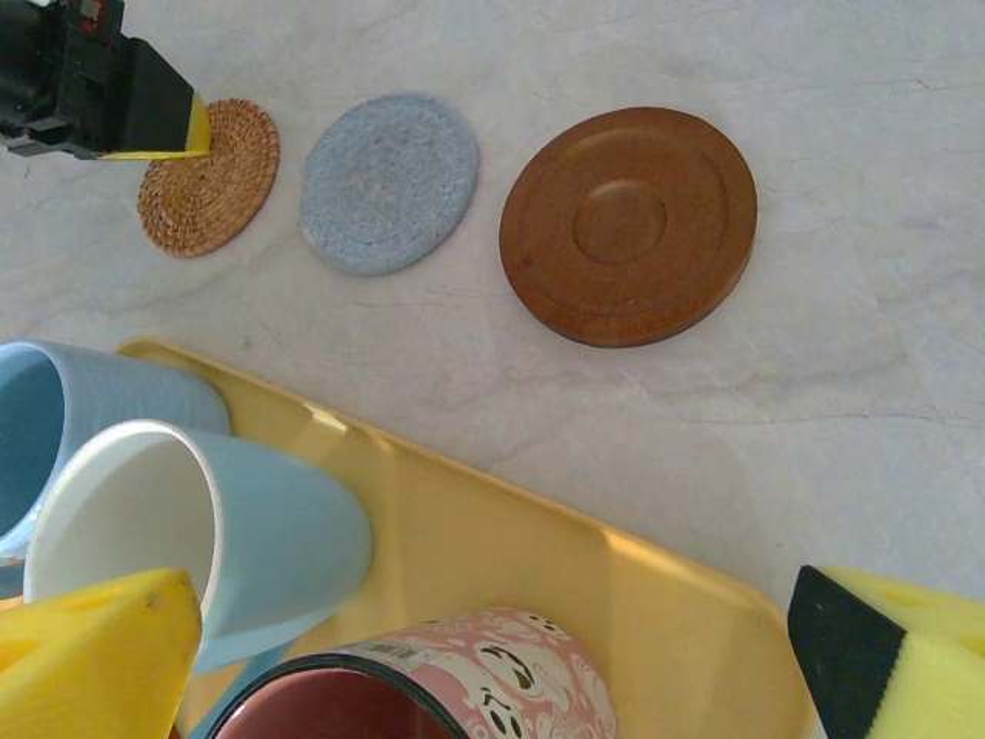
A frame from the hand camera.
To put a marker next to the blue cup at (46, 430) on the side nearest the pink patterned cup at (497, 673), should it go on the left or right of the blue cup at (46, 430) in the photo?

right

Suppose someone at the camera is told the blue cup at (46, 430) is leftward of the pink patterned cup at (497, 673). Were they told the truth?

yes

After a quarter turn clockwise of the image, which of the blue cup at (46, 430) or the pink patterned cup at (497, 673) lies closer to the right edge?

the blue cup

